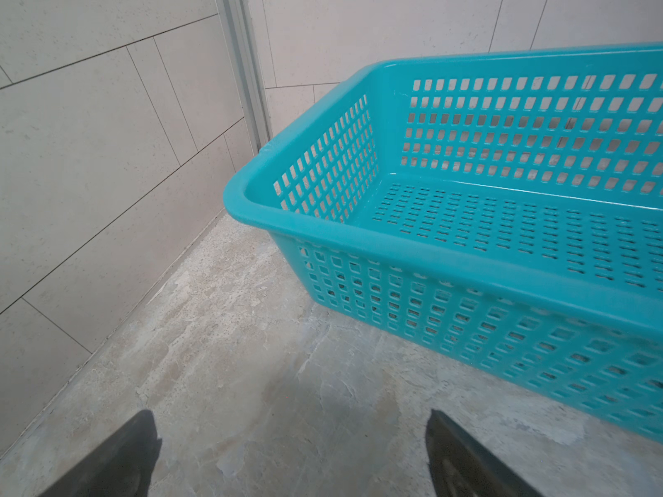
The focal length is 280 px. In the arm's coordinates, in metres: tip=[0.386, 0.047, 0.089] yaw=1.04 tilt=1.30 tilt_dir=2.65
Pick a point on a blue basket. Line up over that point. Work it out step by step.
Blue basket: pixel (475, 201)
Going straight down, the gripper lands at: (315, 477)
Offset right in the picture ~ 0.174 m
Offset up in the picture ~ 0.202 m
Picture right, in the arm's axes = (cos(yaw), sin(yaw)) = (cos(1.04), sin(1.04)) = (0.506, 0.862)
Picture up, in the arm's axes = (-sin(yaw), cos(yaw)) = (-0.862, 0.506)
Move = offset right * picture right + offset up * picture up = 0.174 * (0.506, 0.862) + 0.202 * (-0.862, 0.506) = (-0.086, 0.252) m
New position = tip + move = (0.386, 0.047) + (-0.086, 0.252) = (0.300, 0.299) m
Length of the move = sqrt((-0.086)**2 + 0.252**2) = 0.266 m
Lined up before moving (within 0.02 m)? 0.266 >= 0.02, so no
